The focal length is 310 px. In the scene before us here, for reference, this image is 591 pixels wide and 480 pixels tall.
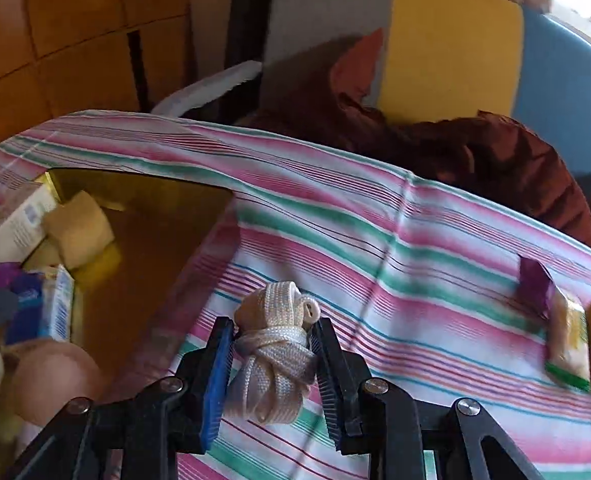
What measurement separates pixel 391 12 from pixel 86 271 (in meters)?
0.90

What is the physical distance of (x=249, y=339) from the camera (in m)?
0.10

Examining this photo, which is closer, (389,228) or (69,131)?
(389,228)

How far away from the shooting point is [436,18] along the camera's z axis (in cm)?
61.5

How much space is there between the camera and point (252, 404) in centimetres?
9.2

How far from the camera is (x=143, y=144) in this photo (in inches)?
16.38

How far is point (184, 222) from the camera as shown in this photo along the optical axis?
0.913 feet

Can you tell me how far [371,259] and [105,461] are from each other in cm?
24.1

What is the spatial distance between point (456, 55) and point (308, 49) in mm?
426

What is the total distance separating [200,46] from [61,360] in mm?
1414

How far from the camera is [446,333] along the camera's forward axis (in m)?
0.21

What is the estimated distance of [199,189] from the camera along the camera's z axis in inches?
9.83

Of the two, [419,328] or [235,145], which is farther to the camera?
[235,145]

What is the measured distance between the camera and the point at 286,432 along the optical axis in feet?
0.52

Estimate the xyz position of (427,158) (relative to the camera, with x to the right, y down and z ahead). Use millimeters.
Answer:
(259, -158, 558)

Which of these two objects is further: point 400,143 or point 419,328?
point 400,143

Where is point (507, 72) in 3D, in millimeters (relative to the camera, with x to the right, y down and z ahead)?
(580, -445, 602)

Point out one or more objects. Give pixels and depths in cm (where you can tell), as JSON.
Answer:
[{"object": "striped cloth", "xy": [399, 275], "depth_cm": 25.4}, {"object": "sponge", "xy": [80, 224], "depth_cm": 22.5}, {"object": "knotted cream cord", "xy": [274, 347]}, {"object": "gold tin", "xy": [151, 182], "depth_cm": 26.2}]
